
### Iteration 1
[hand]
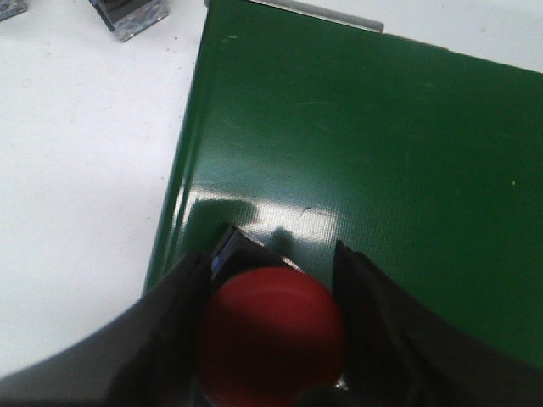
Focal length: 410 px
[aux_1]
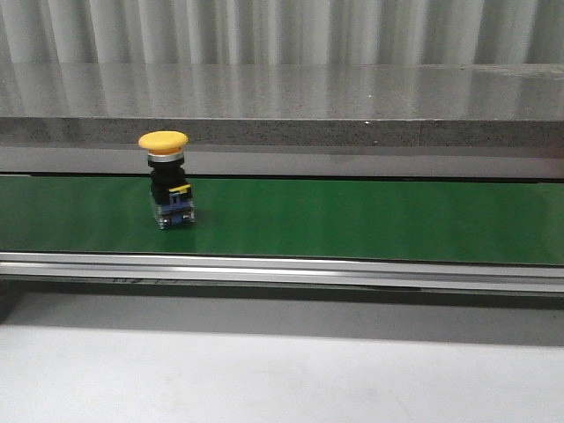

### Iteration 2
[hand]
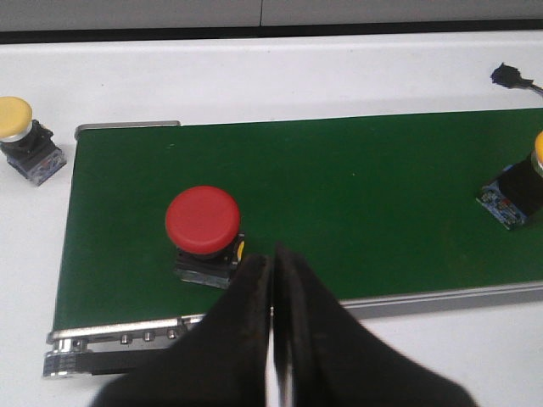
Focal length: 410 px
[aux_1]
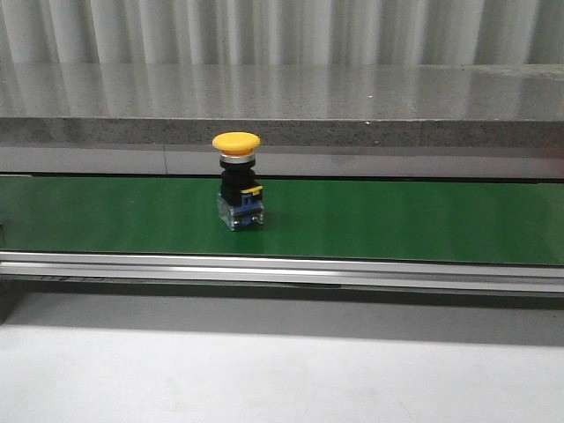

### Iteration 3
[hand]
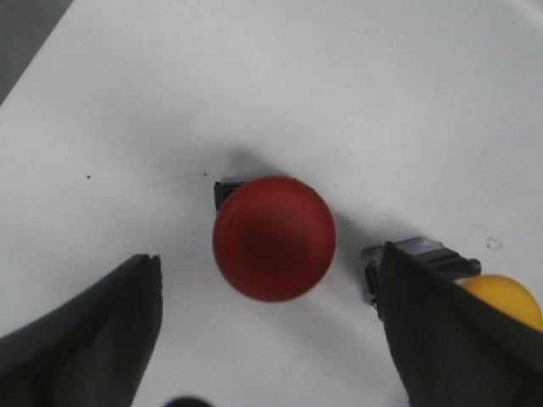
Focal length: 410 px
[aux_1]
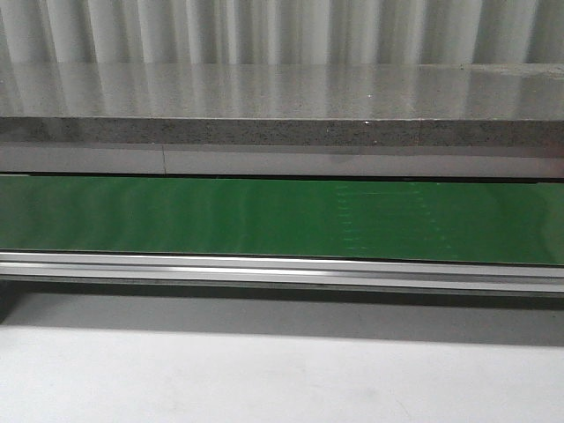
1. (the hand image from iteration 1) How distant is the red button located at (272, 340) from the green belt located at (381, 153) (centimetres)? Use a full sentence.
Measured in 3D, the distance from the green belt located at (381, 153) to the red button located at (272, 340) is 11.2 centimeters.
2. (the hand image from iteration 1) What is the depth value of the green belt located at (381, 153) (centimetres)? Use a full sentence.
The z-distance from the camera to the green belt located at (381, 153) is 18.7 centimeters.
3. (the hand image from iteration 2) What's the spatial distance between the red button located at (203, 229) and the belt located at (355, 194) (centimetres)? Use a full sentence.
Going straight from the red button located at (203, 229) to the belt located at (355, 194) covers 13.3 centimeters.
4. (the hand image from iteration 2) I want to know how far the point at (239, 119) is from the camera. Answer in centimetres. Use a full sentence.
From where the picture was taken, the point at (239, 119) is about 42.2 centimeters away.
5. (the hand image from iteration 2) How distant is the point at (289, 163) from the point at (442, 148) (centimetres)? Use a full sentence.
Between the point at (442, 148) and the point at (289, 163), the distance is 12.5 centimeters.
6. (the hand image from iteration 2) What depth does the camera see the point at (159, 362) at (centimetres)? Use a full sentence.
The camera sees the point at (159, 362) at a depth of 6.5 centimeters.
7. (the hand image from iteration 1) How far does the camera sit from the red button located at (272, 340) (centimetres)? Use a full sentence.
The red button located at (272, 340) appears at a camera distance of 10.1 centimeters.
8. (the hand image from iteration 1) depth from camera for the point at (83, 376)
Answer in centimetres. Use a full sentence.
The range from the camera to the point at (83, 376) is 6.3 centimeters.
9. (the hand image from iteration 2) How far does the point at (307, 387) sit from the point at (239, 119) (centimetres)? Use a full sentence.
Between the point at (239, 119) and the point at (307, 387), the distance is 36.9 centimeters.
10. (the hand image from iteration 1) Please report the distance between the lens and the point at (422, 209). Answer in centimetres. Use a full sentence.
The range from the camera to the point at (422, 209) is 18.7 centimeters.
